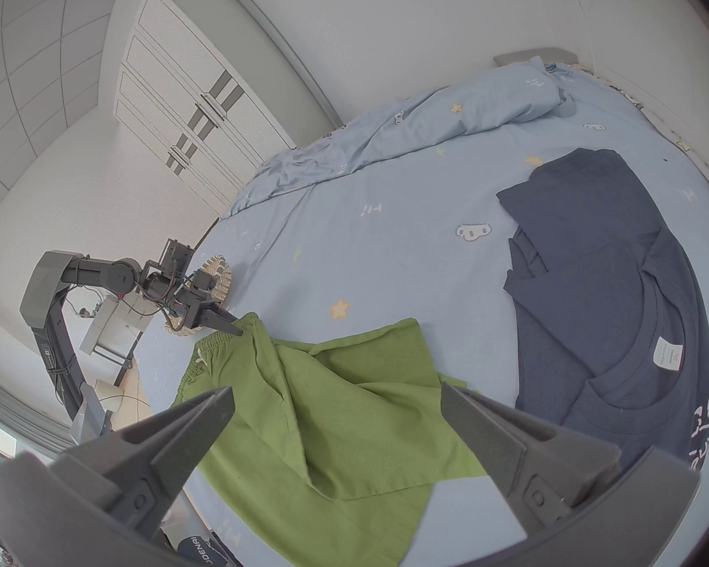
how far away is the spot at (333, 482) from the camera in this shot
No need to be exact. Around 0.20 metres.
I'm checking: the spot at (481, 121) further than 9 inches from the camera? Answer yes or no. Yes.
